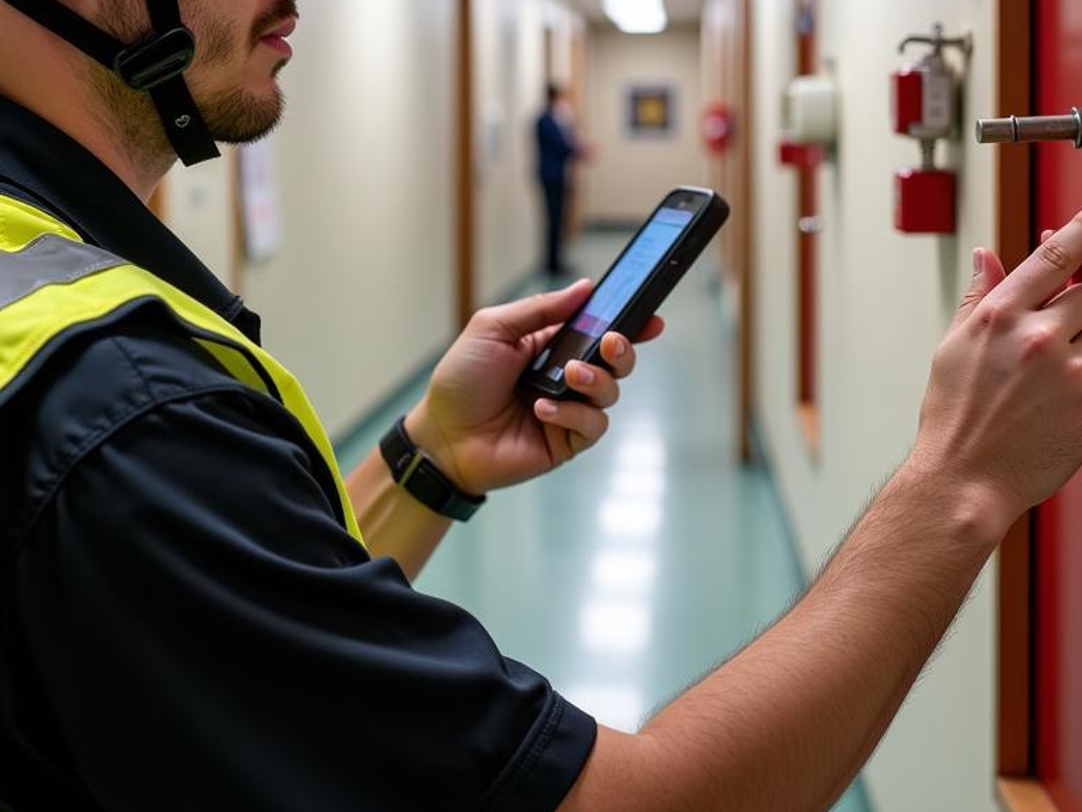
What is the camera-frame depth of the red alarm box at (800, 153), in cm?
430.1
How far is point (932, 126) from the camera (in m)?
2.029
